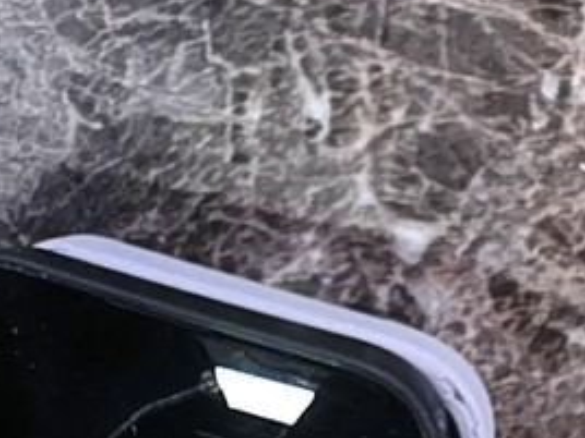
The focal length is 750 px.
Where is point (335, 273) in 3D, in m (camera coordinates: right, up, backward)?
(0.006, -0.007, -0.098)

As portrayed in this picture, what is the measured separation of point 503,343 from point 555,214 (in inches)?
0.69

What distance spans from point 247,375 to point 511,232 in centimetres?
3.6

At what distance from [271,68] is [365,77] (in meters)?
0.01

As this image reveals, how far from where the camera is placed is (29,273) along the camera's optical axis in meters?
0.09

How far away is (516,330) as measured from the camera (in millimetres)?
90

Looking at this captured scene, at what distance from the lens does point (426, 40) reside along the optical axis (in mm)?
90

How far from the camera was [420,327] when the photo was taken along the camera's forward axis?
0.10 metres

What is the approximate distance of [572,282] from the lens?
0.09 meters

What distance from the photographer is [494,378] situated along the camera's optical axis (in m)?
0.09

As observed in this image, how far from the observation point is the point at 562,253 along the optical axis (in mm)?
87

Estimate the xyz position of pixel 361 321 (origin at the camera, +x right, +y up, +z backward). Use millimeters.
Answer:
(8, -12, -90)

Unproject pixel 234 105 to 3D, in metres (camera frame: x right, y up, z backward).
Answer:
(-0.008, 0.015, -0.100)

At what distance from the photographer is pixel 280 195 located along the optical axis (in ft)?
0.33

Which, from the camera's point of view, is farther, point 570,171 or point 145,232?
point 145,232

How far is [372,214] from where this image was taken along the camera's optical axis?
0.10m

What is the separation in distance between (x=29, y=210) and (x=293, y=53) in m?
0.05

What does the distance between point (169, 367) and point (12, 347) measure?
24 millimetres
